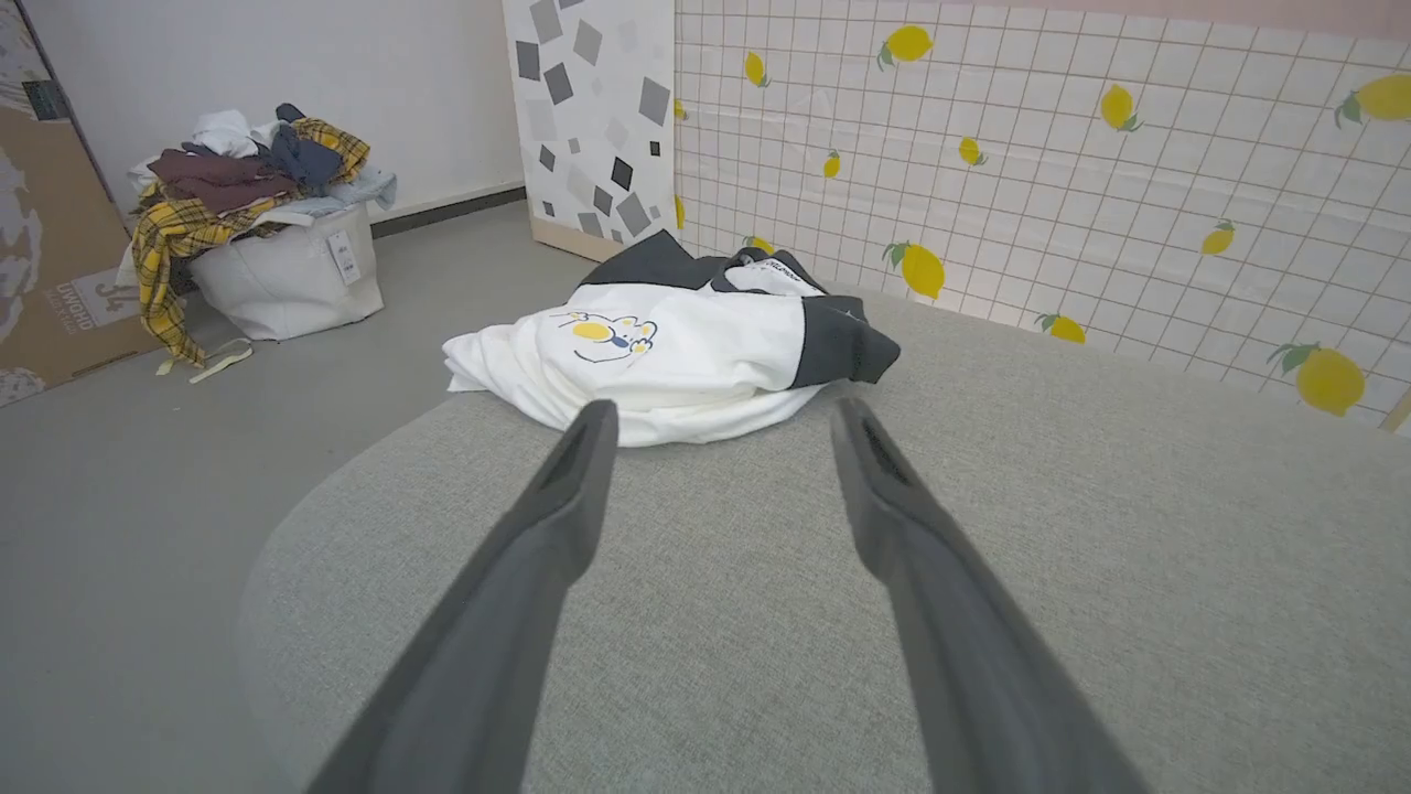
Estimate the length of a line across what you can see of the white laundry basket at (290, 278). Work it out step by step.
True size ≈ 20.6 cm
Endpoints: (277, 233), (307, 333)
Size in the image = √((307 − 277)² + (333 − 233)²) = 104 px
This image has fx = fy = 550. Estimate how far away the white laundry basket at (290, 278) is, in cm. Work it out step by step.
Distance = focal length × true size ÷ size in the image = 550 × 20.6 ÷ 104 = 108.9 cm
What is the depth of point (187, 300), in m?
1.160
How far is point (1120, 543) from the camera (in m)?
0.261
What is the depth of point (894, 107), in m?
0.871
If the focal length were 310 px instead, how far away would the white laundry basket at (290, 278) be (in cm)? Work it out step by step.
Distance = focal length × true size ÷ size in the image = 310 × 20.6 ÷ 104 = 61.4 cm
